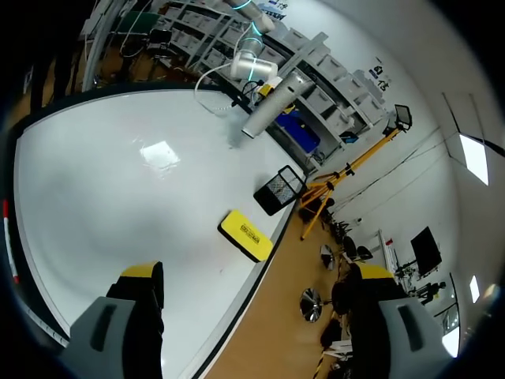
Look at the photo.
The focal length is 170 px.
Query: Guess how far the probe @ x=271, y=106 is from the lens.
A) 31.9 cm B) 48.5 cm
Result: A
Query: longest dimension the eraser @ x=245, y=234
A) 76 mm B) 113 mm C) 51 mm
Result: B
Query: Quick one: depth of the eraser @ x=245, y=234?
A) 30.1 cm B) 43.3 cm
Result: A
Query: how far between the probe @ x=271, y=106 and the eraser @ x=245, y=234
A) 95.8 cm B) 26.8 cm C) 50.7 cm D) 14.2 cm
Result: B
